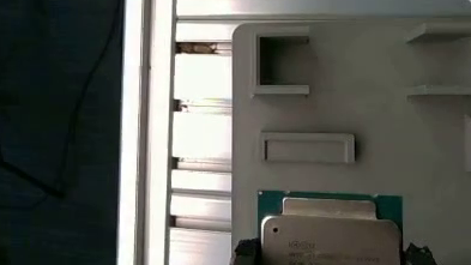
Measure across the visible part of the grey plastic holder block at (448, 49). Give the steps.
Actual size ≈ 4.0 cm
Endpoints: (448, 22), (448, 95)
Size in pixels = 95 − 22 = 73 px
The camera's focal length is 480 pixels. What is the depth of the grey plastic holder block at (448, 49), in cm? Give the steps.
Depth = focal length × actual size ÷ size in pixels = 480 × 4.0 ÷ 73 = 26.3 cm
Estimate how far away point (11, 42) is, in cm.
121.4
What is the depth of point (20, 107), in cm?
120.0
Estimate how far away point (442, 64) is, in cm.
28.5
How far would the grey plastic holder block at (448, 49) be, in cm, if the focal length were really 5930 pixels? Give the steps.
Depth = focal length × actual size ÷ size in pixels = 5930 × 4.0 ÷ 73 = 324.9 cm
